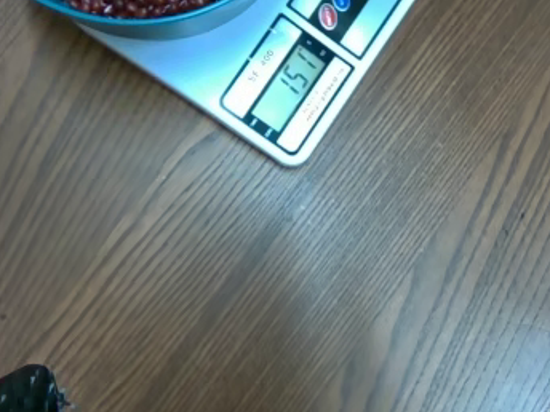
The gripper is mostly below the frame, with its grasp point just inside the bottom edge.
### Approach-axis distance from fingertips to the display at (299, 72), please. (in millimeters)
roughly 248 millimetres

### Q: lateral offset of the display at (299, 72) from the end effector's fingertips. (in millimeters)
left: 8 millimetres

